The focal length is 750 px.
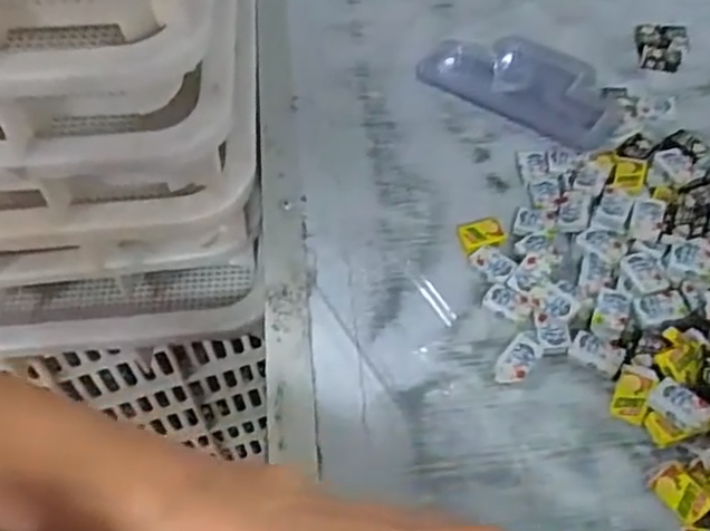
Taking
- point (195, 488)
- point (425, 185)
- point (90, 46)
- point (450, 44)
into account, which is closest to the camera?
point (195, 488)

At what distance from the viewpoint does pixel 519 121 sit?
0.512 m

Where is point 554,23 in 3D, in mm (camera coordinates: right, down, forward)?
(153, -186, 574)

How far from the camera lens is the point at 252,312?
544mm

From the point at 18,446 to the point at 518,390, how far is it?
237 millimetres

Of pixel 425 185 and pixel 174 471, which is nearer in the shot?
pixel 174 471

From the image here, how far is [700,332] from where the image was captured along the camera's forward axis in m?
0.381

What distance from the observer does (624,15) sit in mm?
581

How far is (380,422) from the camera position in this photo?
0.384 metres

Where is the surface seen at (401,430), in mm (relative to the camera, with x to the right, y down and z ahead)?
(24, 84, 380)

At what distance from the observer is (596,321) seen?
15.69 inches

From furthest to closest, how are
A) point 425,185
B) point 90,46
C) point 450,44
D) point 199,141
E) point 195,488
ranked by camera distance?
point 450,44 > point 425,185 > point 199,141 > point 90,46 > point 195,488

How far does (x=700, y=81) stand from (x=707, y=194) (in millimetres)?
147

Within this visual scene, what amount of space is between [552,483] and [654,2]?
415 mm

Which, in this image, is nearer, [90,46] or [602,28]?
[90,46]

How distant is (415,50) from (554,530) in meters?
0.357

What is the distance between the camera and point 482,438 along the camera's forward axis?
374 millimetres

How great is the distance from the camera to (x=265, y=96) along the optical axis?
0.544 metres

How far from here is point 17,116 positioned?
409mm

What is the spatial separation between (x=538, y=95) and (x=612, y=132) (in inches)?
2.42

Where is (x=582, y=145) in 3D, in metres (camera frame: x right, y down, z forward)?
(0.146, -0.077, 0.481)

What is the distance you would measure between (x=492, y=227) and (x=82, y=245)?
29.3 cm

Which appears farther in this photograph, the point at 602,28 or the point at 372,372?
the point at 602,28
